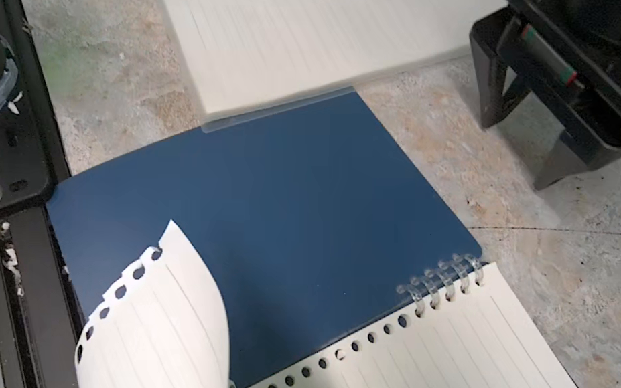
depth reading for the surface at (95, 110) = 0.286 meters
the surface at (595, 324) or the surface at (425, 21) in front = The surface at (595, 324)
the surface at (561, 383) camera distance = 0.261 meters
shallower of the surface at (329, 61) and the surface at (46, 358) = The surface at (46, 358)
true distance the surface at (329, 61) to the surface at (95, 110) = 0.166 meters
